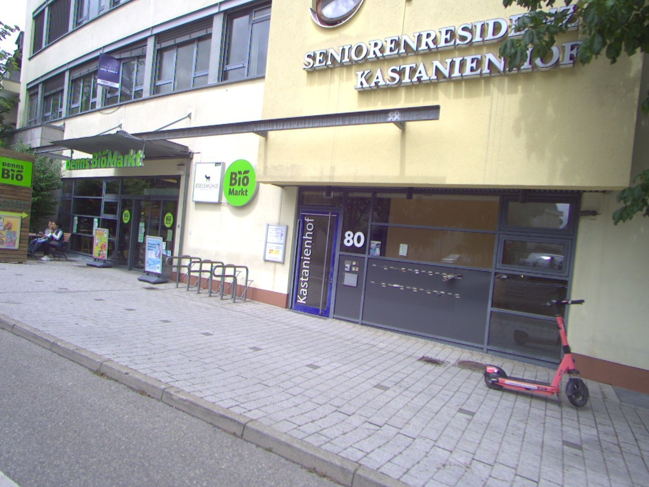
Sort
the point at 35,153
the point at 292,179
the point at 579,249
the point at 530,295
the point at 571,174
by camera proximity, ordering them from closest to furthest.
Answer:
the point at 571,174, the point at 579,249, the point at 292,179, the point at 530,295, the point at 35,153

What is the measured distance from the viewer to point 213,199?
1062 cm

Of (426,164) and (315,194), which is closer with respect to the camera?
(426,164)

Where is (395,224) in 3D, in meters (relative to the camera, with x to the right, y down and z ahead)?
(1.65, -0.42, 9.84)

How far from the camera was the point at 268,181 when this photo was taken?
8.73m

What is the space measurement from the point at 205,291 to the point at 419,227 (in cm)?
555

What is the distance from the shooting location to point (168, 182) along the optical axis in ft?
46.8

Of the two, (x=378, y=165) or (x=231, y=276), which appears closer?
(x=378, y=165)

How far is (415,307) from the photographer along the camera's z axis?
7990 mm

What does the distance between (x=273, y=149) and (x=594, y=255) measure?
19.7 feet

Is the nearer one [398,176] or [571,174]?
[571,174]

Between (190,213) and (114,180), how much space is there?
167 inches

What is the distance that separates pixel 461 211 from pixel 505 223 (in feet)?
6.14

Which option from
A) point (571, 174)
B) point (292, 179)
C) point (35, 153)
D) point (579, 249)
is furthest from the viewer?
point (35, 153)

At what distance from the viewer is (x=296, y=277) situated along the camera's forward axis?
9342mm

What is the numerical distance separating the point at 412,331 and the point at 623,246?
3539 mm

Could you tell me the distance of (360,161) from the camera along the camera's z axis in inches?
303

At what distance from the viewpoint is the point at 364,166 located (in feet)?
25.2

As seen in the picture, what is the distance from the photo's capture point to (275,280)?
376 inches

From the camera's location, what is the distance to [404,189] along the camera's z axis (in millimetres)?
8172

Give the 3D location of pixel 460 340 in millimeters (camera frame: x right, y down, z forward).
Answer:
(2418, 1665, 7594)

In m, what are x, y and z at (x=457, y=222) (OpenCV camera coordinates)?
(2.85, -0.44, 9.16)

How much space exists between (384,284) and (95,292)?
6041 millimetres
